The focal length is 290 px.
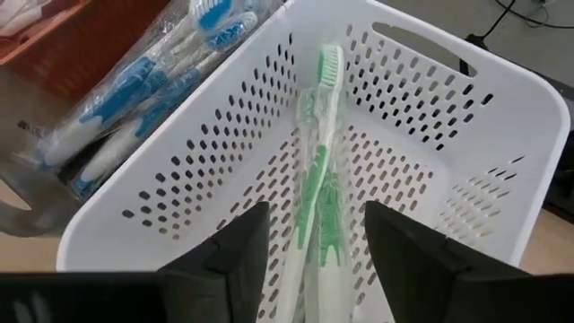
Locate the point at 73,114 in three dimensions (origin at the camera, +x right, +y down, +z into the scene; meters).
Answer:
(-0.135, -0.030, 0.179)

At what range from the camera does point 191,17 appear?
13.8cm

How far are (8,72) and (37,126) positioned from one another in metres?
0.039

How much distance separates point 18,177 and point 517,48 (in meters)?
1.760

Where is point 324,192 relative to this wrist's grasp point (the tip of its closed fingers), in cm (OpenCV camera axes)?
(1.2, 0.0, 7.3)

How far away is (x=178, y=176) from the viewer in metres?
0.155

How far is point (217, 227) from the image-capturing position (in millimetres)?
196

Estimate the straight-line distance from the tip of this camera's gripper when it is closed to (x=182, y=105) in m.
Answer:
0.078

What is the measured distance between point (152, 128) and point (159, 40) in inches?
2.28

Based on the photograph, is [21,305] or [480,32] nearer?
[21,305]

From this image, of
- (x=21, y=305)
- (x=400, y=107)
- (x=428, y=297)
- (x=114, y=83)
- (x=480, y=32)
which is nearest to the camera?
(x=21, y=305)

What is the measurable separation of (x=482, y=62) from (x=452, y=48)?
0.63 inches

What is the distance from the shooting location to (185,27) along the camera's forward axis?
0.149 meters

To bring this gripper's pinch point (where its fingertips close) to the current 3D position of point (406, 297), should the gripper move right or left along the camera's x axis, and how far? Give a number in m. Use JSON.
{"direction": "right", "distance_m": 0.021}

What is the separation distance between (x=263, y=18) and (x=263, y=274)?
0.129m

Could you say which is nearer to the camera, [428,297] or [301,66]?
[428,297]

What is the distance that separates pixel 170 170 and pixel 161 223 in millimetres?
35

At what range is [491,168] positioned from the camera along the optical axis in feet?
0.534

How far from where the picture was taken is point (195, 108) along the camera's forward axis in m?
0.138

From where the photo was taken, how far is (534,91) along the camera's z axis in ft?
0.444

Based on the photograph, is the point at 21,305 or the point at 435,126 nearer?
the point at 21,305

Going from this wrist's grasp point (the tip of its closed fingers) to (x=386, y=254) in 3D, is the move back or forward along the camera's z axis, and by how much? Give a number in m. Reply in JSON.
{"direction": "back", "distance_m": 0.022}

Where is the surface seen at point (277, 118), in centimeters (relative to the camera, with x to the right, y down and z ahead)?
(-0.8, -3.3, 21.7)

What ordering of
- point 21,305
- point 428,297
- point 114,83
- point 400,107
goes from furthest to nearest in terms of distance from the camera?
1. point 400,107
2. point 114,83
3. point 428,297
4. point 21,305

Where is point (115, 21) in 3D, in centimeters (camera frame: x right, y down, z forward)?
(-13.3, -10.8, 22.1)

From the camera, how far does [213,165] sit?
17.7cm

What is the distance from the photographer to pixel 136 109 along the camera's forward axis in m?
0.178
